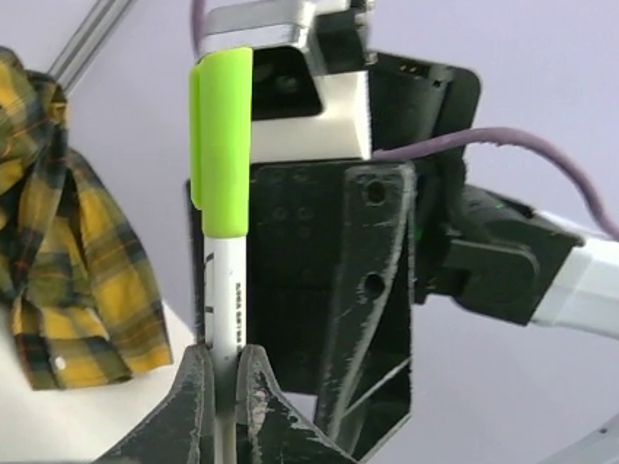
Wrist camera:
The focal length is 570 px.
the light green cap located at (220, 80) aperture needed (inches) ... 0.5
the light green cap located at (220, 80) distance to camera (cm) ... 12.6
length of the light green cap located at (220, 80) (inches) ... 1.6
